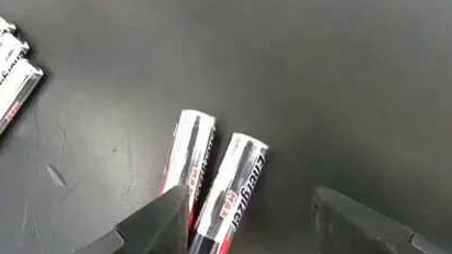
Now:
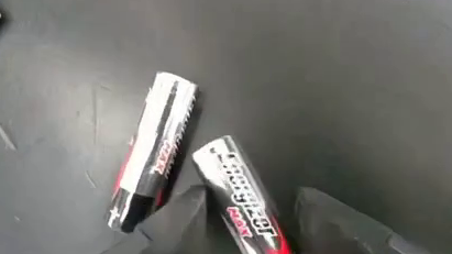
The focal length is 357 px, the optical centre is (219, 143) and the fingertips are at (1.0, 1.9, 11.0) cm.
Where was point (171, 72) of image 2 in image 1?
[194, 109]
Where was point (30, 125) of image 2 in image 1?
[75, 164]
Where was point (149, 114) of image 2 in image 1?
[177, 146]
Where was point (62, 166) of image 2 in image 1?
[105, 197]
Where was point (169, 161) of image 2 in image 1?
[198, 184]
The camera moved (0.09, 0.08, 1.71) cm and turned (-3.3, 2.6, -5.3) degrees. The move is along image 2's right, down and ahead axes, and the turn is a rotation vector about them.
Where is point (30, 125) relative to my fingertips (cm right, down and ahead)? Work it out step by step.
In image 1: (75, 164)
Lens distortion: small
With the camera's turn undone = (75, 164) rotated by (3.3, -2.6, 5.3) degrees = (56, 129)
Shift in x = 56 − 30 = 26 px
Pixels from centre = 56 − 219 = -163 px
Depth = (focal length × move right − pixels from centre × move ahead) / shift = (357 × 0.09 − (-163) × 1.71) / 26 = (32.13 − (-278.73)) / 26 = 310.86 / 26 = 12.0 cm
Right of the camera = (x − centre x) × depth / focal length = (30 − 219) × 12.0 / 357 = -6.4 cm
Down from the camera = (y − centre y) × depth / focal length = (125 − 143) × 12.0 / 357 = -0.6 cm
From the fingertips = (right, down, depth) − fingertips = (-6.4, -0.6, 12.0) − (1.0, 1.9, 11.0) = (-7.4, -2.5, 1.0) cm
Between the fingers? no
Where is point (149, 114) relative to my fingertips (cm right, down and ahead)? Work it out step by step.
In image 1: (177, 146)
Lens distortion: small
With the camera's turn undone = (177, 146) rotated by (3.3, -2.6, 5.3) degrees = (161, 121)
Shift in x = 161 − 149 = 12 px
Pixels from centre = 161 − 219 = -58 px
Depth = (focal length × move right − pixels from centre × move ahead) / shift = (357 × 0.09 − (-58) × 1.71) / 12 = (32.13 − (-99.18)) / 12 = 131.31 / 12 = 10.9 cm
Right of the camera = (x − centre x) × depth / focal length = (149 − 219) × 10.9 / 357 = -2.1 cm
Down from the camera = (y − centre y) × depth / focal length = (114 − 143) × 10.9 / 357 = -0.9 cm
From the fingertips = (right, down, depth) − fingertips = (-2.1, -0.9, 10.9) − (1.0, 1.9, 11.0) = (-3.1, -2.8, -0.1) cm
Between the fingers? no
